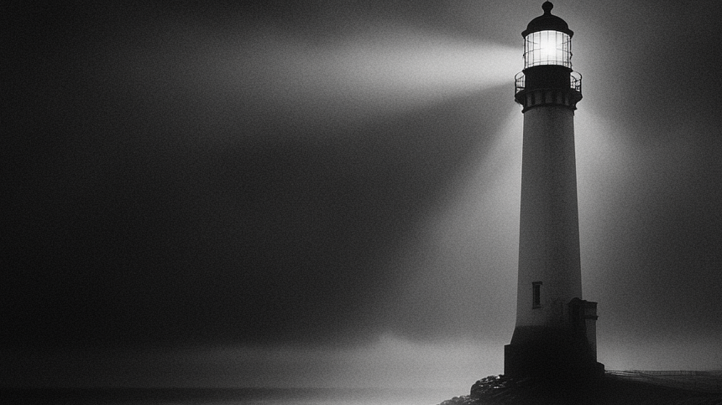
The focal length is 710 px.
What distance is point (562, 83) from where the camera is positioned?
21.6 metres

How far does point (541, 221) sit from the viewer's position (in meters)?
21.1

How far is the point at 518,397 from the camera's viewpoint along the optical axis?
19.2 m

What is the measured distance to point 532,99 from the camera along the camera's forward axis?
21.8 m

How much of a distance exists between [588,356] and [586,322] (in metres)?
1.01

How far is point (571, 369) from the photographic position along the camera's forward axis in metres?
20.3

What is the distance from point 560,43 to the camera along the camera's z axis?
22106 mm

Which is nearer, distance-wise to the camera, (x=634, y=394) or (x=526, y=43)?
(x=634, y=394)

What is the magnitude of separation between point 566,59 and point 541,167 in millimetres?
3534

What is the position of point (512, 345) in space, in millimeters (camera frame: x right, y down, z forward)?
(4549, 4300, 21325)

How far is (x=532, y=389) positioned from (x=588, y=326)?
277 cm

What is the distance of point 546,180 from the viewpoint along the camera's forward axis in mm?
21144

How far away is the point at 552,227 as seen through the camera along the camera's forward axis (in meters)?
21.0

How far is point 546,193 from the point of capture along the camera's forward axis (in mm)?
21083

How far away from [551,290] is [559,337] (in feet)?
4.48

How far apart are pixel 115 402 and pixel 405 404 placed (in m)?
27.0

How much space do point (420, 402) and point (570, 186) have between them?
45.1m

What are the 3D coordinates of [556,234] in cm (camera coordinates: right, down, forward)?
(573, 96, 2100)

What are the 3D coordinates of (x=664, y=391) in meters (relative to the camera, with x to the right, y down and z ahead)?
(7.68, 4.77, 17.99)
